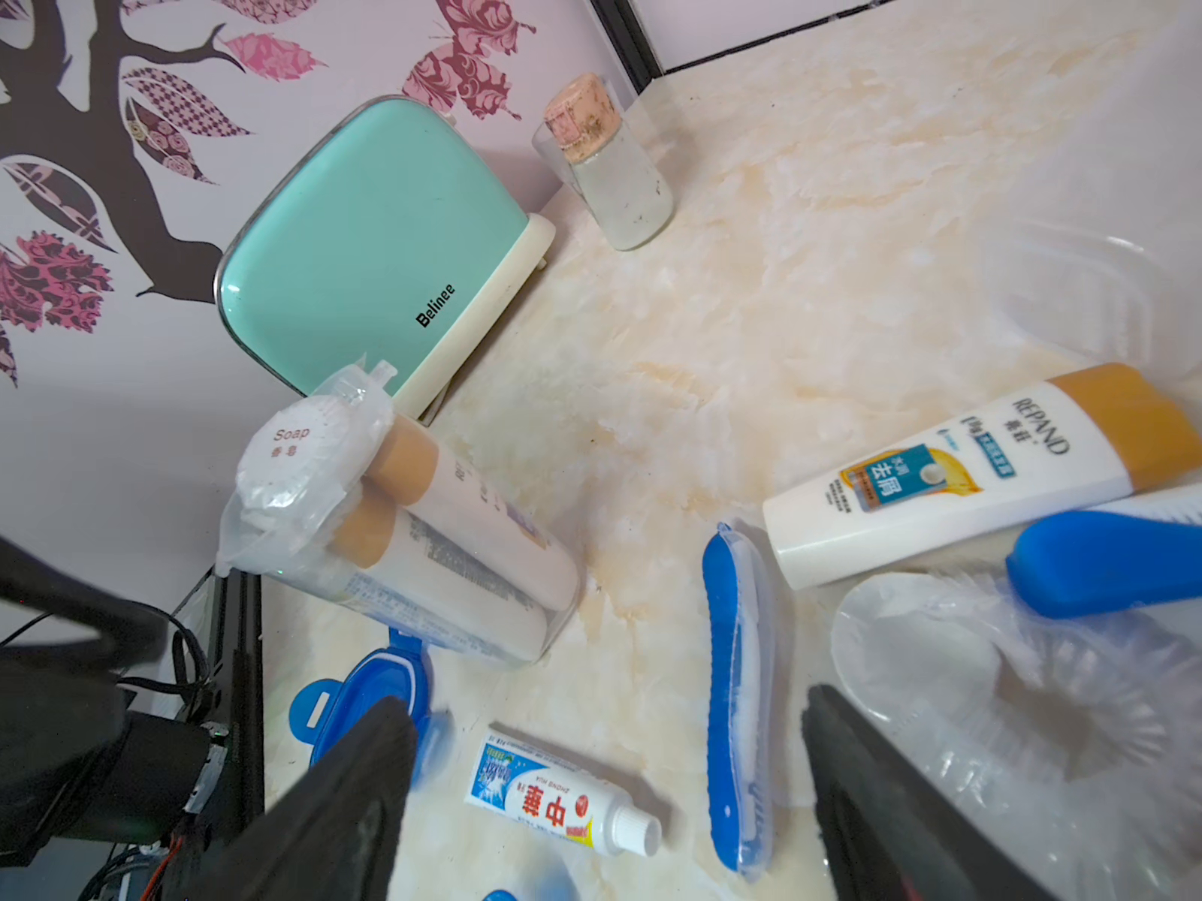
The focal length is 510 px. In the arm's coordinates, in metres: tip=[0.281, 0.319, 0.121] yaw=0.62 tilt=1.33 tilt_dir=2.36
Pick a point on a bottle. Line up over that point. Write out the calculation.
Bottle: pixel (1088, 436)
Where the gripper would land: (797, 836)
Offset right in the image ≈ 0.119 m
Offset up in the image ≈ 0.076 m
Image right, in the arm's axes = (cos(yaw), sin(yaw)) = (cos(0.62), sin(0.62)) = (0.814, 0.581)
Image up, in the arm's axes = (-sin(yaw), cos(yaw)) = (-0.581, 0.814)
Move = offset right · image right + offset up · image up = 0.119 · (0.814, 0.581) + 0.076 · (-0.581, 0.814) = (0.053, 0.131) m
New position = tip + move = (0.281, 0.319) + (0.053, 0.131) = (0.334, 0.450) m
Distance to move = √(0.053² + 0.131²) = 0.141 m
Lined up already (within 0.02 m)? 0.141 ≥ 0.02, so no
